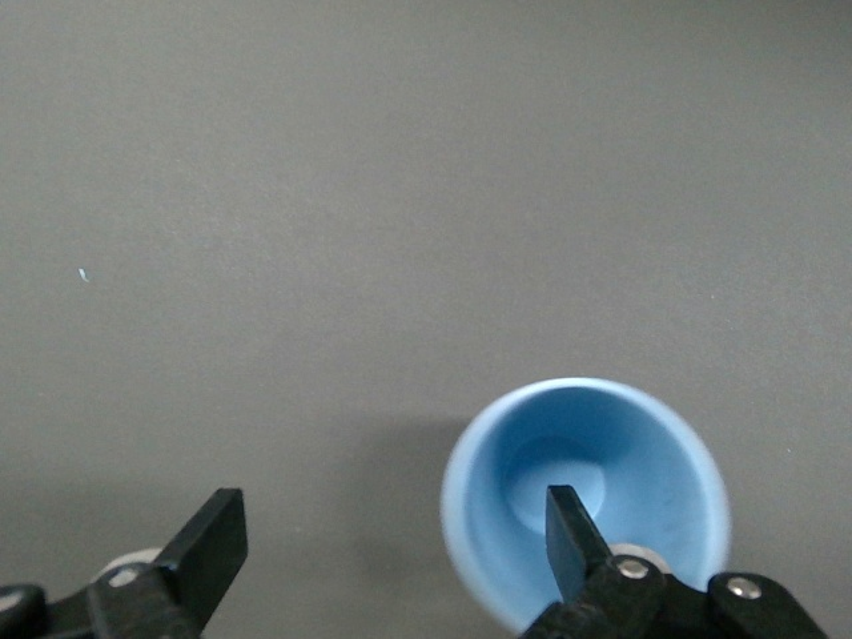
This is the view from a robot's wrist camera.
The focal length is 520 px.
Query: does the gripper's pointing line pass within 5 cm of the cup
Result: no
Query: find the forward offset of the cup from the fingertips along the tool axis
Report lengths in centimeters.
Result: 6.1 cm
